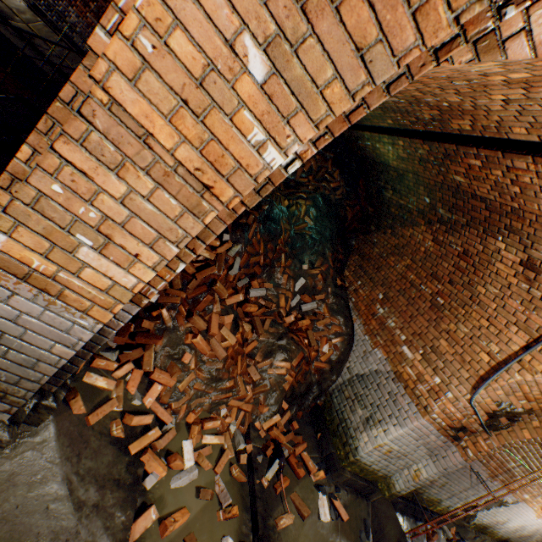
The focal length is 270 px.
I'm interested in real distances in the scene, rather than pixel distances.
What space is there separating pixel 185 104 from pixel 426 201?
16.6ft

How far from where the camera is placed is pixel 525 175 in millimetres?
2635

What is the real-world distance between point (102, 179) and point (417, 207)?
547cm

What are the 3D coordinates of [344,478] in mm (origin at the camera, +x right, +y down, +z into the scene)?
(1213, 3443, 4488)

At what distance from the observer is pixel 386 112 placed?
3.97 metres

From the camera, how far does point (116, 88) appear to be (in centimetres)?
100

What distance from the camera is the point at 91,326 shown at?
1543 millimetres

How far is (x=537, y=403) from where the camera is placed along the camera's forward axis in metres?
3.81

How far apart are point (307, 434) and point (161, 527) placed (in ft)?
9.50

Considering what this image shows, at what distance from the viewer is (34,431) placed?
2121 millimetres

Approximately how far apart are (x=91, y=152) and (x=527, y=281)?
4628mm

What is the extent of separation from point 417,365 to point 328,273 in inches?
91.6

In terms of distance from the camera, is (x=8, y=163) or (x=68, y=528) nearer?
(x=68, y=528)

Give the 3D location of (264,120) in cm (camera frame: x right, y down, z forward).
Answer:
(-3, -60, 108)

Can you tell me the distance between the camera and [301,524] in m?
3.67

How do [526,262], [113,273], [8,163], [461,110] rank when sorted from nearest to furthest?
[113,273] < [461,110] < [526,262] < [8,163]

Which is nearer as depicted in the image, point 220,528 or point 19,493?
point 19,493

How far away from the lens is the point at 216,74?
99 centimetres

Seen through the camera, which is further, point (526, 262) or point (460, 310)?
point (460, 310)

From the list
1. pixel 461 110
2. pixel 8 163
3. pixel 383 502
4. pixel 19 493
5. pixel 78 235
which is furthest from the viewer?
pixel 383 502

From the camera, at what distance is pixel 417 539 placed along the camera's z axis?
18.6 ft

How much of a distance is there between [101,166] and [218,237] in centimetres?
298

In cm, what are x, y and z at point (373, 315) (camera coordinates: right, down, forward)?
(218, 95, 578)
